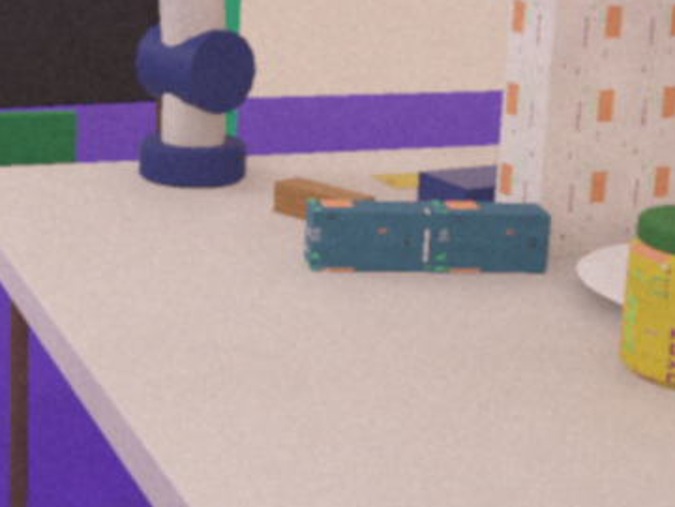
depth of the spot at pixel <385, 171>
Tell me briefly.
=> I'd say 1378 millimetres.
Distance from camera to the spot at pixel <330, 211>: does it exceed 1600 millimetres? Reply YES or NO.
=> NO
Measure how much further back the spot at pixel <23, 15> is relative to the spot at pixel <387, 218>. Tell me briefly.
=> Roughly 1268 millimetres farther from the camera.
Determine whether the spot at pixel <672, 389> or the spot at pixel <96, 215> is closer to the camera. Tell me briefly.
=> The nearer one is the spot at pixel <672, 389>.
